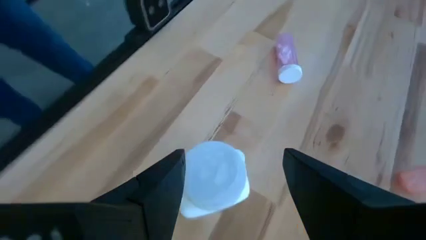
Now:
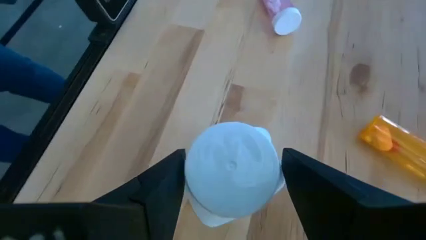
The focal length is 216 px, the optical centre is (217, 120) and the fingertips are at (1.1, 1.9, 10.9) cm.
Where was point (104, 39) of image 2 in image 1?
[138, 40]
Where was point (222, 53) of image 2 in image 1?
[231, 83]
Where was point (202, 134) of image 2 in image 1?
[195, 146]
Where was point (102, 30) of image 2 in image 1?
[139, 32]
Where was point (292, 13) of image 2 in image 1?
[295, 69]
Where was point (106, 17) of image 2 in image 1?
[145, 24]
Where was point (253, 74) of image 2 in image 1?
[252, 108]
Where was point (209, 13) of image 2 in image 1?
[230, 46]
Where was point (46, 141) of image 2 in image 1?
[58, 115]
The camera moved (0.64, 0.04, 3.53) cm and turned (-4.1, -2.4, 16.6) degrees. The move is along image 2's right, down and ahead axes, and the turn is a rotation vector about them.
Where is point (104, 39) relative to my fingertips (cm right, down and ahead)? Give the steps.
Same point in image 1: (138, 40)
Lens distortion: small
With the camera's turn undone = (138, 40) rotated by (4.1, 2.4, -16.6) degrees = (124, 49)
Disparity in x = 124 − 104 = 20 px
Pixels from centre = 124 − 217 = -93 px
Depth = (focal length × move right − pixels from centre × move ahead) ÷ disparity = (216 × 0.64 − (-93) × 3.53) ÷ 20 = (138.24 − (-328.29)) ÷ 20 = 466.53 ÷ 20 = 23.3 cm
Right of the camera ≈ -12.3 cm
Down from the camera ≈ -8.9 cm
Offset = (right, down, depth) − fingertips = (-12.3, -8.9, 23.3) − (1.1, 1.9, 10.9) = (-13.4, -10.8, 12.4) cm
Is that point where the fingertips would close? no
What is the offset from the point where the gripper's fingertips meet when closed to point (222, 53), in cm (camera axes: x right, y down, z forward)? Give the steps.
Same point in image 1: (231, 83)
Lens distortion: small
With the camera's turn undone = (231, 83) rotated by (4.1, 2.4, -16.6) degrees = (227, 63)
Disparity in y = 63 − 53 = 10 px
Pixels from centre = 63 − 120 = -57 px
Depth = (focal length × move down − pixels from centre × move ahead) ÷ disparity = (216 × 0.04 − (-57) × 3.53) ÷ 10 = (8.64 − (-201.21)) ÷ 10 = 209.85 ÷ 10 = 21.0 cm
Right of the camera = (x − centre x) × depth ÷ focal length = (222 − 217) × 21.0 ÷ 216 = 0.5 cm
Down from the camera = (y − centre y) × depth ÷ focal length = (53 − 120) × 21.0 ÷ 216 = -6.5 cm
Offset = (right, down, depth) − fingertips = (0.5, -6.5, 21.0) − (1.1, 1.9, 10.9) = (-0.6, -8.4, 10.1) cm
Is that point where the fingertips would close? no
